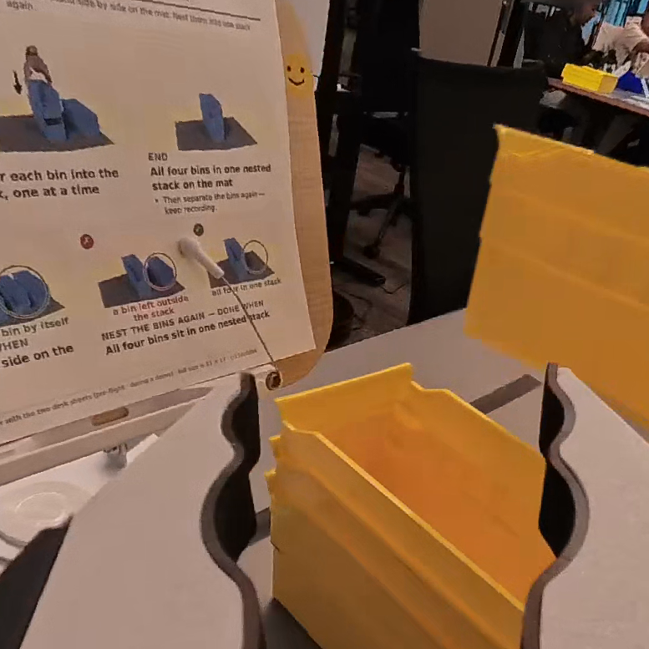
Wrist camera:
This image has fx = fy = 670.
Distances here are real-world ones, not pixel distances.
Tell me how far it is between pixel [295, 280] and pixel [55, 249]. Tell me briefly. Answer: Roughly 147 mm.
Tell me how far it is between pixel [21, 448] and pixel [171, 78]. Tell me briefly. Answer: Roughly 198 mm.
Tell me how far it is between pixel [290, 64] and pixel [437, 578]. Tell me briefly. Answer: Roughly 313 mm.
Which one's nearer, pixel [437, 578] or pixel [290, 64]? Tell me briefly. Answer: It looks like pixel [437, 578] is nearer.
